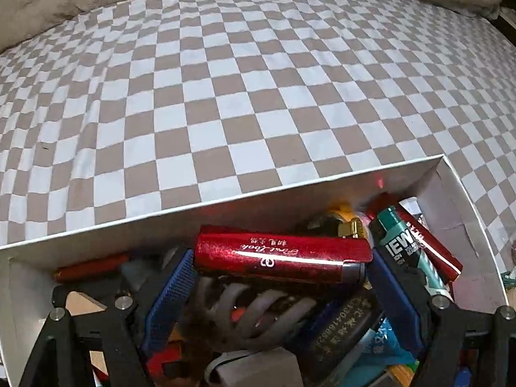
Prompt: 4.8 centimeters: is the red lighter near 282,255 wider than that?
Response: nope

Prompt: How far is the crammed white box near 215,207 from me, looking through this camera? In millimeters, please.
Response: around 118 millimeters

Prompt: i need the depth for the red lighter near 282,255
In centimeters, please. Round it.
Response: around 11 centimeters

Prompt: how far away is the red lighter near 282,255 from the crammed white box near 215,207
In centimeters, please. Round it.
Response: around 4 centimeters

